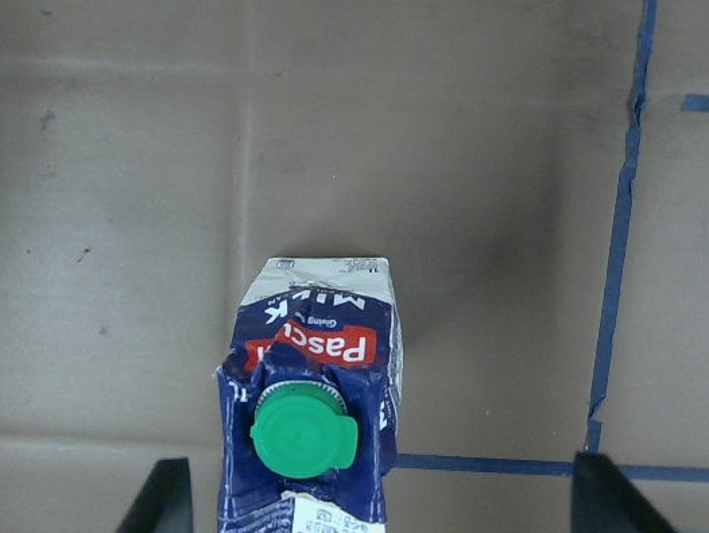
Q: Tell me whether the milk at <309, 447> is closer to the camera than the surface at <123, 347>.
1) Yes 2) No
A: 1
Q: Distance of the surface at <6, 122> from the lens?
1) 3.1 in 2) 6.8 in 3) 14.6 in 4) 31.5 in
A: 3
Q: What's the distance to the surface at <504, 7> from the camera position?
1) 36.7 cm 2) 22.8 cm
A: 1
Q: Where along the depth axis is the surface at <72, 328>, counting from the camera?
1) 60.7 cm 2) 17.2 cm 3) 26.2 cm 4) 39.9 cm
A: 4
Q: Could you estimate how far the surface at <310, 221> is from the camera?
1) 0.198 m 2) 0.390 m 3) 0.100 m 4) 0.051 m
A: 2
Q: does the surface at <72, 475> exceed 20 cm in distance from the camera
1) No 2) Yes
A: 2
